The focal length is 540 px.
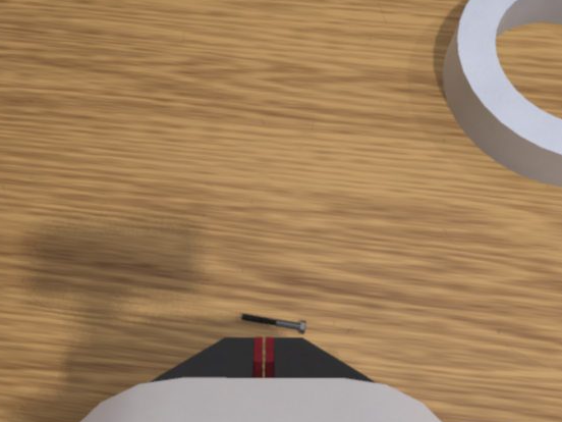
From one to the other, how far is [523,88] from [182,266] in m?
0.181

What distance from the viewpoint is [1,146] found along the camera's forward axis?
0.812 feet

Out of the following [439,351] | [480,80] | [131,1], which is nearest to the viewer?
[439,351]

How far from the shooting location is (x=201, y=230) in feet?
0.757

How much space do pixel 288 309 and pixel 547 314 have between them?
10.4cm

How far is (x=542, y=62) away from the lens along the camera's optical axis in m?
0.264

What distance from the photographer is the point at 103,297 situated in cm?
22.0

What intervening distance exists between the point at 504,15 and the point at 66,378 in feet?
0.811

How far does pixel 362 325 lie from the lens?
0.703ft

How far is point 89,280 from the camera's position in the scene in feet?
0.730

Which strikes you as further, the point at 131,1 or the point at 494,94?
the point at 131,1

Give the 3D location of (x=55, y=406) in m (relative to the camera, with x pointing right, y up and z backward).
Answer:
(-0.086, -0.074, -0.203)

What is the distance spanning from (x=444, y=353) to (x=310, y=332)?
0.053 m

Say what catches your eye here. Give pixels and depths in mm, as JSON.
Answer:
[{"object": "bolt", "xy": [276, 322], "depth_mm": 211}]

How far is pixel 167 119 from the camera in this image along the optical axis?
252 mm

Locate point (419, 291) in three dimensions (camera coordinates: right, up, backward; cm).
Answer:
(5.7, -3.3, -22.0)

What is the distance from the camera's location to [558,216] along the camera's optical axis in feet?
0.762
